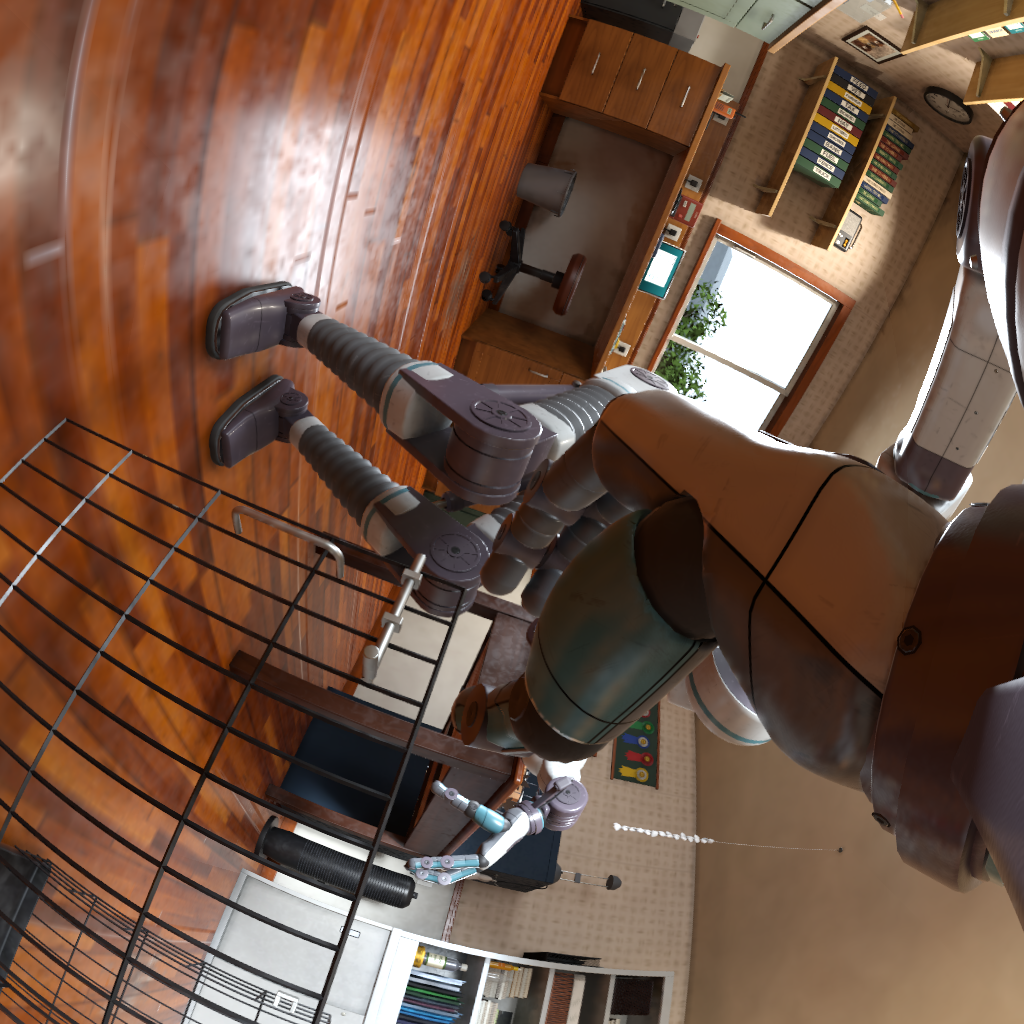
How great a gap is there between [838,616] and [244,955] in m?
2.39

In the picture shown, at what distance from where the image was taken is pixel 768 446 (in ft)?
0.29

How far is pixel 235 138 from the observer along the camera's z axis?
450 mm

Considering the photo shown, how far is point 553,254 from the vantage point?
9.128ft

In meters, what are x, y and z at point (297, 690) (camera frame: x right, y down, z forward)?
(-0.512, 0.426, 1.079)

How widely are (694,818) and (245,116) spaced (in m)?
3.76

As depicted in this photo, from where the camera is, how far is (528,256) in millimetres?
2817

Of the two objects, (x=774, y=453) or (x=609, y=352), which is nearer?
(x=774, y=453)

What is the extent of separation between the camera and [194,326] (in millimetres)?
569

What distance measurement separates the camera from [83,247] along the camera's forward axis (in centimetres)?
32.3

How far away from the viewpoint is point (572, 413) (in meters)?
0.65

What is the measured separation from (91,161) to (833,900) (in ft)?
9.63

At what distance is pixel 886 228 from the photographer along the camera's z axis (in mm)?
2158

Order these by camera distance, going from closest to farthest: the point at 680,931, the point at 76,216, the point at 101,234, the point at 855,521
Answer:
the point at 855,521, the point at 76,216, the point at 101,234, the point at 680,931

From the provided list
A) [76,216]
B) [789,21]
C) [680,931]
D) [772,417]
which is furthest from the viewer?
[772,417]

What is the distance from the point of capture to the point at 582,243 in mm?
2708

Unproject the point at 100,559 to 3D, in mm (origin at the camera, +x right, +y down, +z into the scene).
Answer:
(-555, 64, 520)

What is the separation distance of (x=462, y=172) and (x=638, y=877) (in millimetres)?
3531

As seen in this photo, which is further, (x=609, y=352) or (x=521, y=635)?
(x=609, y=352)

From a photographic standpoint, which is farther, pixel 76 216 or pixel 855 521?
pixel 76 216

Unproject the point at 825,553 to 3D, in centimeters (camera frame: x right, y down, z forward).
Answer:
(4.8, 0.6, 6.6)

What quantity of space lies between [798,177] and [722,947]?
171.35 inches

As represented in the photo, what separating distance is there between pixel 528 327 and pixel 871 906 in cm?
351.6
